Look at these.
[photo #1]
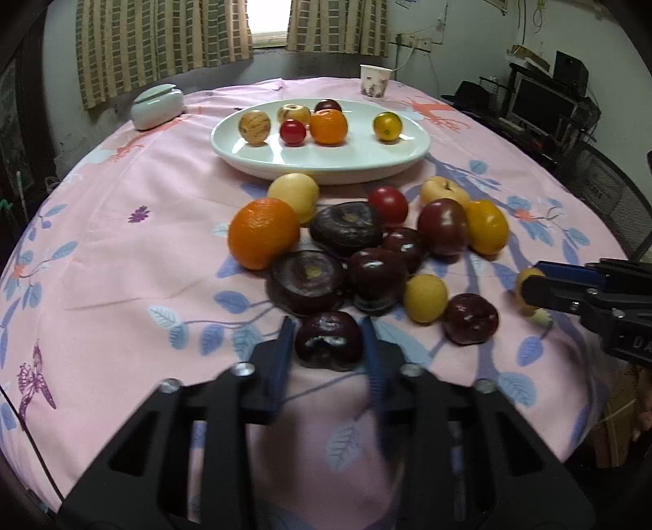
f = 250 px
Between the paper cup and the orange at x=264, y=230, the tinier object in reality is the orange.
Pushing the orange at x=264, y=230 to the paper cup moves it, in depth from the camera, farther
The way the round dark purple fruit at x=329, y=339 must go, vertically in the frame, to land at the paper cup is up.
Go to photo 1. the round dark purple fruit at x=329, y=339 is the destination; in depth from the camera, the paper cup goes closer
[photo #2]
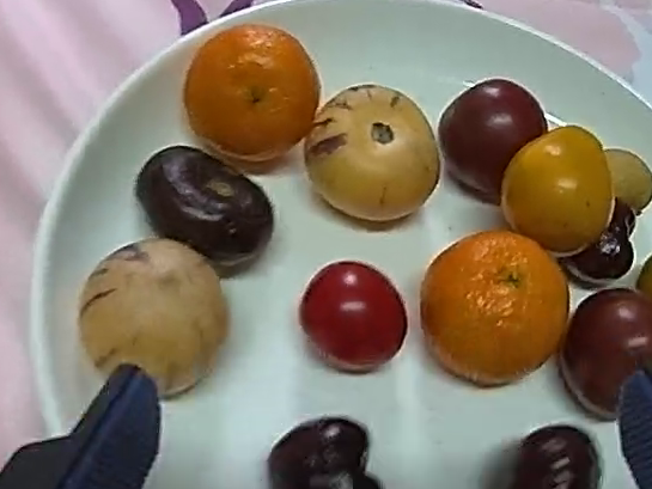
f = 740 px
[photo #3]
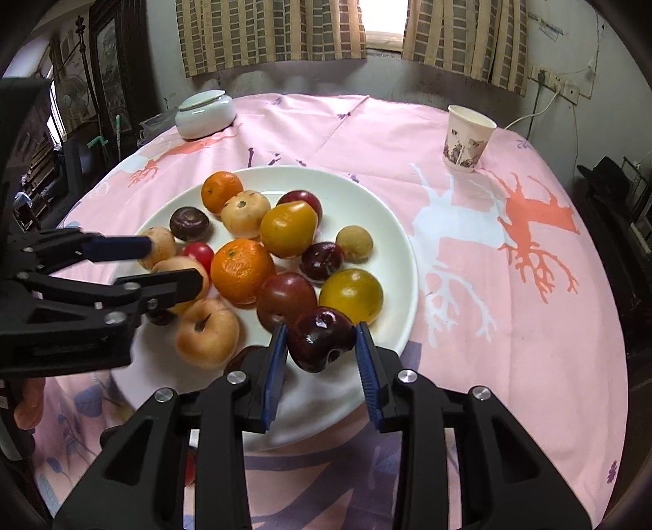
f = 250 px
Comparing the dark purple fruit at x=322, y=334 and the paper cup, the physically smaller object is the dark purple fruit.
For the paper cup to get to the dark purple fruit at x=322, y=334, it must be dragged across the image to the left.
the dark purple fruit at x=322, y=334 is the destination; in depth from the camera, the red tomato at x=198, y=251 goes closer
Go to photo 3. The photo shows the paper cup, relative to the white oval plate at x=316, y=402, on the right.
